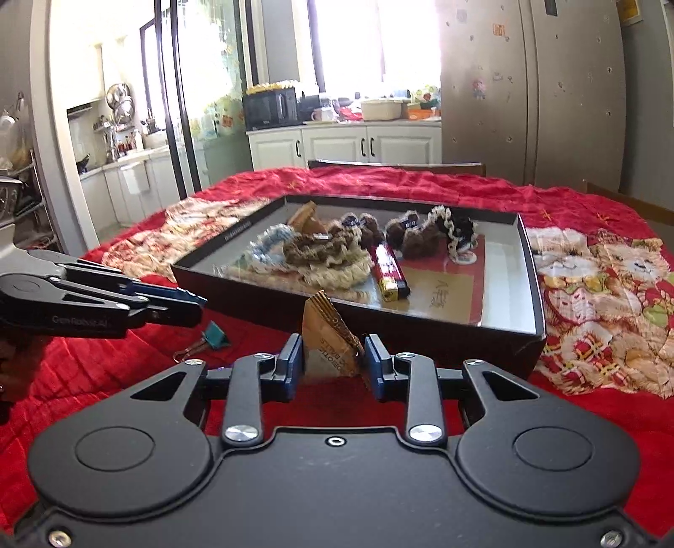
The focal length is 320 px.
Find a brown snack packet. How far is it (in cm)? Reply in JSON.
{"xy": [333, 349], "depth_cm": 13.4}
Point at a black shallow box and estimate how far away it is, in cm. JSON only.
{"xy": [509, 337], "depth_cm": 16.3}
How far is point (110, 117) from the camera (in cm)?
282.8
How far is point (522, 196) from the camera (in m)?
0.477
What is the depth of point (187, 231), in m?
0.476
